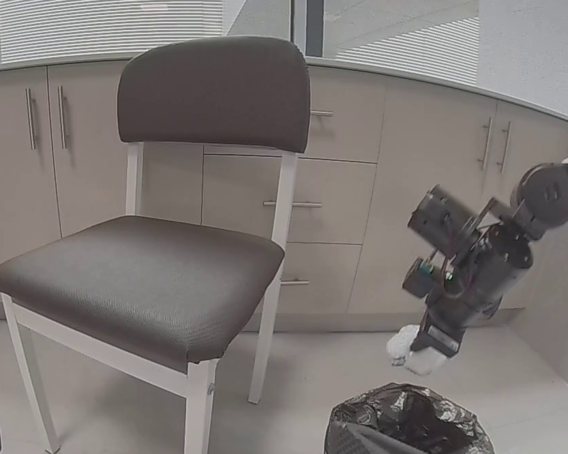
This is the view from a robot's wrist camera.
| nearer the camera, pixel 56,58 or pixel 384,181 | Pixel 56,58 |
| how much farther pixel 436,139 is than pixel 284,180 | 0.311 m |
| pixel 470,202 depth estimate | 1.085 m |
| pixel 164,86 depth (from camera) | 0.638 m |
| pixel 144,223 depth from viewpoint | 0.657 m |
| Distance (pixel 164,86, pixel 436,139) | 0.723 m |
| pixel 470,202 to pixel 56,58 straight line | 1.186 m |
